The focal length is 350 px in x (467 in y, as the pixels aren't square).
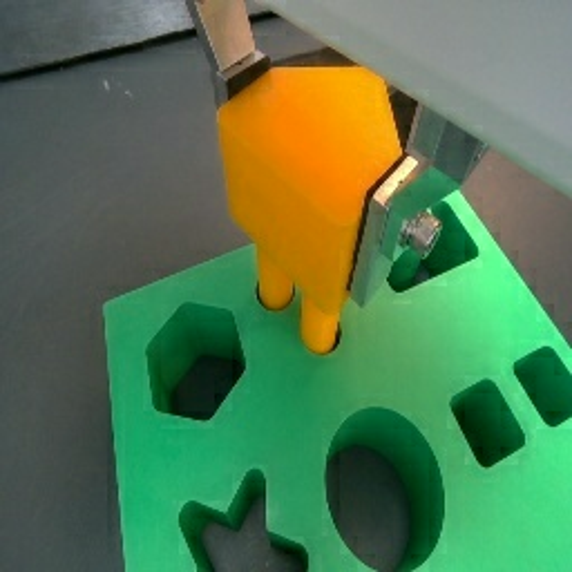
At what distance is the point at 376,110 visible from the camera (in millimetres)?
130

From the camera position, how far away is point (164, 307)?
19.7 cm

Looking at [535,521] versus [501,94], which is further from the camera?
[535,521]

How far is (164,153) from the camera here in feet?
1.067

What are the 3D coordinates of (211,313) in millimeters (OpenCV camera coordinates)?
(-39, 11, 203)

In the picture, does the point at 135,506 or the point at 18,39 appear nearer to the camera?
the point at 135,506

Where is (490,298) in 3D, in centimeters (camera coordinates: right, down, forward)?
(12.0, 0.4, 19.7)

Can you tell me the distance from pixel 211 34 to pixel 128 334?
0.123 meters

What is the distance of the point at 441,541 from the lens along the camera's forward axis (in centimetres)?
14.6

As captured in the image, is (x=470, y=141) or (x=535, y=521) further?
(x=535, y=521)

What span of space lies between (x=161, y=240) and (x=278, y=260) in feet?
0.550

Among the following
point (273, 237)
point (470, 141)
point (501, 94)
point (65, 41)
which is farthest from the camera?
point (65, 41)

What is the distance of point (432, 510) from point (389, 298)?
0.083 meters

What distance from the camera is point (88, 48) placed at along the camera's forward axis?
394mm

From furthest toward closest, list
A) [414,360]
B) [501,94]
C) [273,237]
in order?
[414,360] > [273,237] > [501,94]

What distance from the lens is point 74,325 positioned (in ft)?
0.818

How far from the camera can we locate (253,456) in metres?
0.162

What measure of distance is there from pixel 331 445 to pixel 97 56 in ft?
1.356

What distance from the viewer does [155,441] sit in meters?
0.165

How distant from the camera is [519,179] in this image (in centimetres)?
30.8

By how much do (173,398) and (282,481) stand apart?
98 mm

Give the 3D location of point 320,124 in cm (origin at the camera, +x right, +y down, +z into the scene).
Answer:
(1.5, -4.5, 12.6)

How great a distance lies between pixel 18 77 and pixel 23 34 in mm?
55
